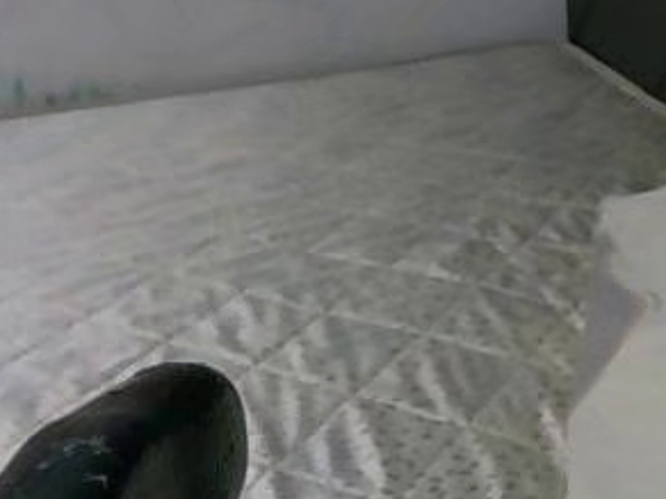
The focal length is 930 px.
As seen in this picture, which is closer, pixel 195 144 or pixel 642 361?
pixel 642 361

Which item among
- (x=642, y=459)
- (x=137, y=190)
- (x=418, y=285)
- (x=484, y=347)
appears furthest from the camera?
(x=137, y=190)

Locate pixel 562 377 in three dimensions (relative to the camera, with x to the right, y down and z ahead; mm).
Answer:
(173, 96, 686)

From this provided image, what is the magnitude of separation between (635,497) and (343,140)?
806mm

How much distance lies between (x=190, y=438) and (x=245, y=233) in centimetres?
87.6

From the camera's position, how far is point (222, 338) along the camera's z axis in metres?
0.79

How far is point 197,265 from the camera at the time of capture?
2.994 feet

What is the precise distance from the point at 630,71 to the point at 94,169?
67.7cm

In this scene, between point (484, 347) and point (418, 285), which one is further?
point (418, 285)

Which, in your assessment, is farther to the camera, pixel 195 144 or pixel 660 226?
pixel 195 144

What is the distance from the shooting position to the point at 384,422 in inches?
26.14

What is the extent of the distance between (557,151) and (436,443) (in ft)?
1.71

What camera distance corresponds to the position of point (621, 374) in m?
0.48

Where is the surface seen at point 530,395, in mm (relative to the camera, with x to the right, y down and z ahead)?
(145, 107, 670)

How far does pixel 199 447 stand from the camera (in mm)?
91

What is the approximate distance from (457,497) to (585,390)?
13.4 cm

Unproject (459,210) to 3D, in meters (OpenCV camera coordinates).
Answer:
(0.130, -0.039, 0.956)

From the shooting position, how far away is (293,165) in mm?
1105

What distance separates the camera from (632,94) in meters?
1.18

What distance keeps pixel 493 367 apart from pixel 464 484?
135mm

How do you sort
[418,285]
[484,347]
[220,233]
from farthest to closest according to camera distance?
[220,233] > [418,285] > [484,347]

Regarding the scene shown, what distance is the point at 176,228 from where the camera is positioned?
3.244ft

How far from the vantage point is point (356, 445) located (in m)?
0.64
